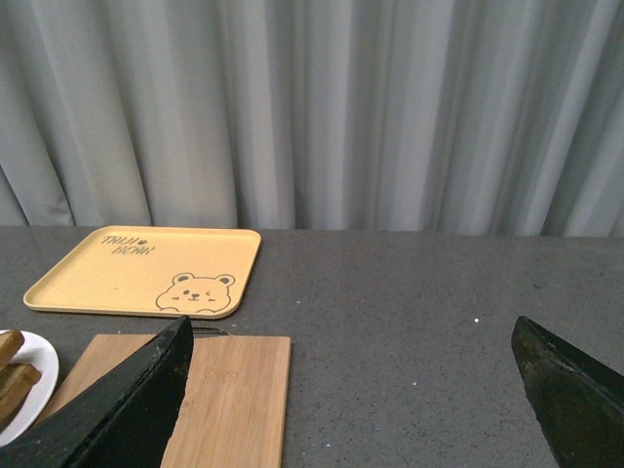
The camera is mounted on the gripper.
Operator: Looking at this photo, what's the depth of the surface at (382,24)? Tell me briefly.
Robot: About 59.2 cm.
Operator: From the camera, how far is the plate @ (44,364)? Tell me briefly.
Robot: Somewhere near 42.1 cm.
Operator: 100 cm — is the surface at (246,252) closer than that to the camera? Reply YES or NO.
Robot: YES.
